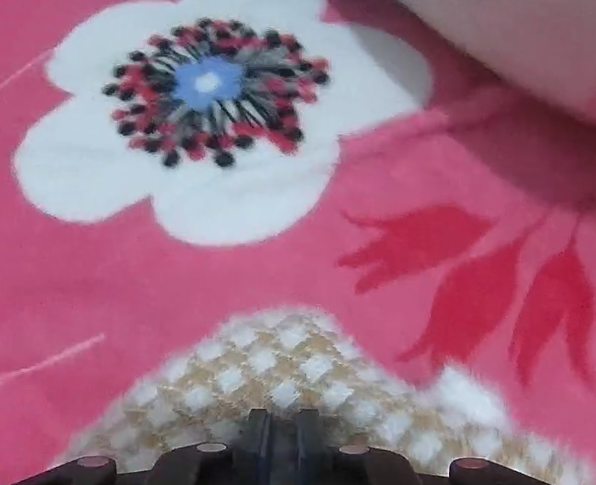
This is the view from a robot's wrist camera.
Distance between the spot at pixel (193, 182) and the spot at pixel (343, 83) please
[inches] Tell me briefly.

Straight line: 4.4 inches.

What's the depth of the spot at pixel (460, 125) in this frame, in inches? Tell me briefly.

Somewhere near 12.2 inches.

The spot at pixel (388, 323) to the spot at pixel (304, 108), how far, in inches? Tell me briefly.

5.6 inches or so.

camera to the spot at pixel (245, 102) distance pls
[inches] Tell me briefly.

Somewhere near 12.8 inches.

